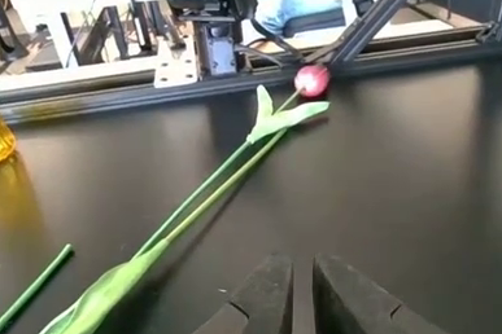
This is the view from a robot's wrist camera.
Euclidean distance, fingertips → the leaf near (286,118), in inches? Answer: 12.2 in
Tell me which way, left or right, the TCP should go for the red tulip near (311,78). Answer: right
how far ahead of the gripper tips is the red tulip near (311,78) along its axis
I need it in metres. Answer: 0.379 m
